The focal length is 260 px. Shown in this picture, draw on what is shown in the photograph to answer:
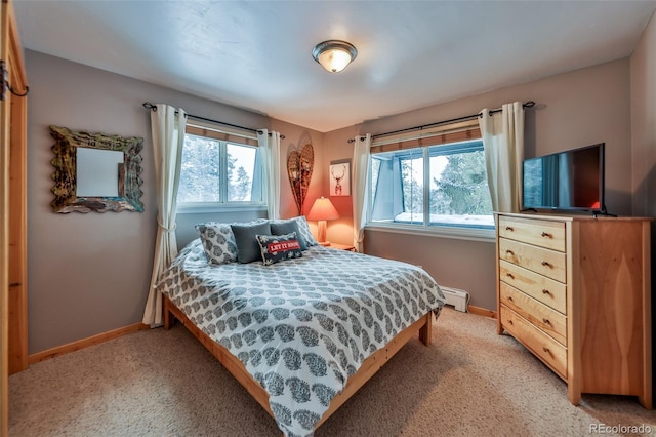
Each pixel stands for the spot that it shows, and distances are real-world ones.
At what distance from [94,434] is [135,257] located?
145 cm

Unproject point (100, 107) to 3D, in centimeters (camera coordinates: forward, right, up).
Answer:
(229, -198, 97)

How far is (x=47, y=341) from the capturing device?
2.09 meters

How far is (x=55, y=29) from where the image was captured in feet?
5.81

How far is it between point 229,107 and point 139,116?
96 centimetres

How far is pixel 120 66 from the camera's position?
2232 millimetres

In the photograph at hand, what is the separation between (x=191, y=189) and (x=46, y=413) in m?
2.02

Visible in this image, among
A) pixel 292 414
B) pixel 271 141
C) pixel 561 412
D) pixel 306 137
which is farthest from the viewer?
pixel 306 137

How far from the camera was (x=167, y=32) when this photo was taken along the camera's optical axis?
1791 mm

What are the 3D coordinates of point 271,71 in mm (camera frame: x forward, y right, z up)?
(2332, -504, 1303)

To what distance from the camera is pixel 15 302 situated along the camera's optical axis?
75.0 inches

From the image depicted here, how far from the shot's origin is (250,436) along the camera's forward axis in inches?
55.0

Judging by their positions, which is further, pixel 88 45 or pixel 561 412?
pixel 88 45

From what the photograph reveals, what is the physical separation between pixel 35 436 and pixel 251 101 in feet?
10.1

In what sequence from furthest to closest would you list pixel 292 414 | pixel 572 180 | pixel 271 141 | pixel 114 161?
pixel 271 141 → pixel 114 161 → pixel 572 180 → pixel 292 414

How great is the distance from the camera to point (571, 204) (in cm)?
191

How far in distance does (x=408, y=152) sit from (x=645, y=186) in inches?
83.2

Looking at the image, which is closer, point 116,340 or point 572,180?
point 572,180

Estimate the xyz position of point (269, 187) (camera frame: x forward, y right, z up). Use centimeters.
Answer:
(344, -77, 41)

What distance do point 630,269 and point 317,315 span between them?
74.7 inches

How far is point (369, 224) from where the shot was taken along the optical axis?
12.7 ft

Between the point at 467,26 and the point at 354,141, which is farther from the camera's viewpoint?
the point at 354,141

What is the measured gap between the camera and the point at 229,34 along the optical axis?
1.82 metres
